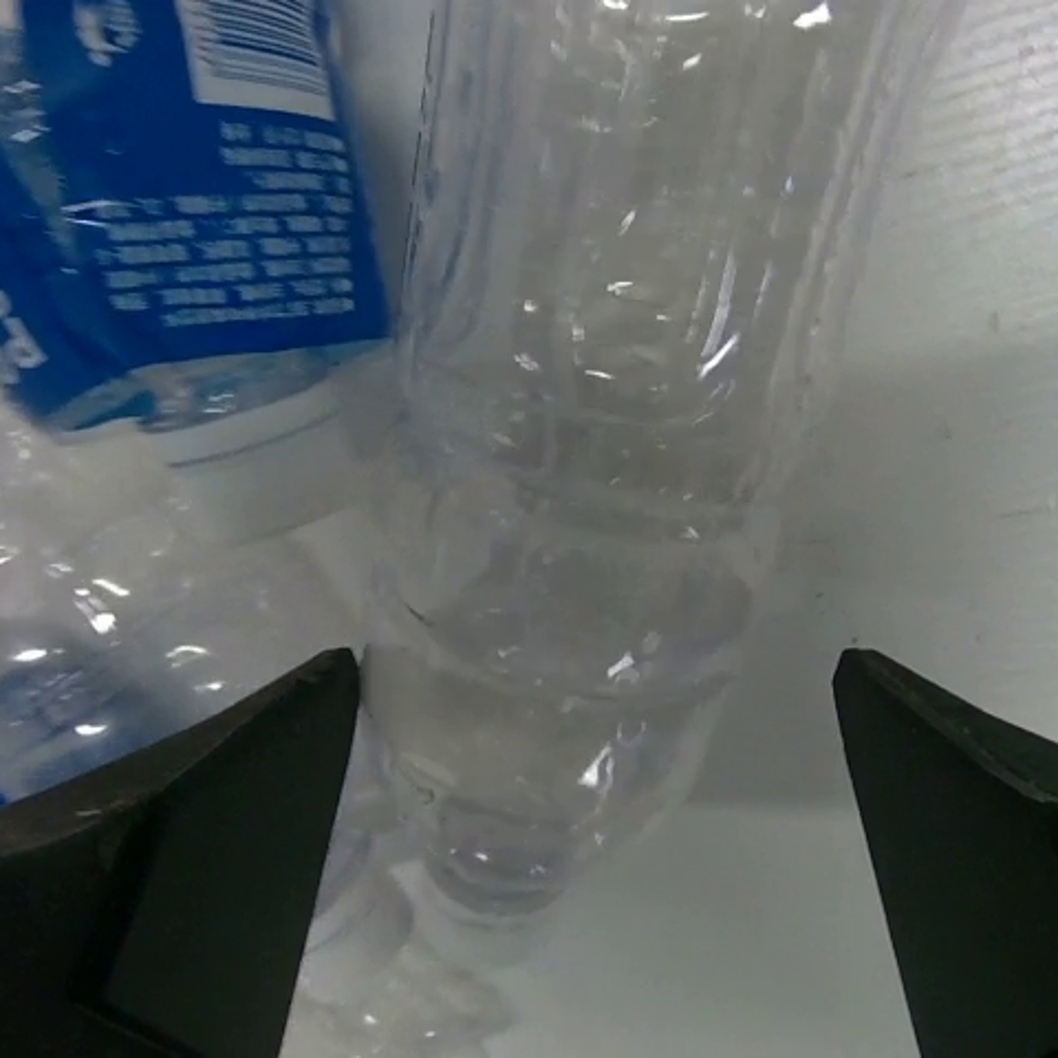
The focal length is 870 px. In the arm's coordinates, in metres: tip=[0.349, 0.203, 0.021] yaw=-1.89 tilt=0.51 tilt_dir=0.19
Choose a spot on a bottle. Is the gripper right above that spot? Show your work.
Bottle: pixel (646, 186)
Spot straight below the gripper: (624, 613)
Gap right in the picture ~ 0.001 m
Gap up in the picture ~ 0.076 m
Picture right, in the arm's axes = (cos(yaw), sin(yaw)) = (cos(-1.89), sin(-1.89)) = (-0.314, -0.949)
Picture up, in the arm's axes = (-sin(yaw), cos(yaw)) = (0.949, -0.314)
Move = gap right * picture right + gap up * picture up = 0.001 * (-0.314, -0.949) + 0.076 * (0.949, -0.314) = (0.072, -0.025) m
New position = tip + move = (0.349, 0.203) + (0.072, -0.025) = (0.421, 0.178) m
Distance to move = sqrt(0.072**2 + (-0.025)**2) = 0.076 m
Lined up (within 0.02 m)? 0.076 >= 0.02, so no
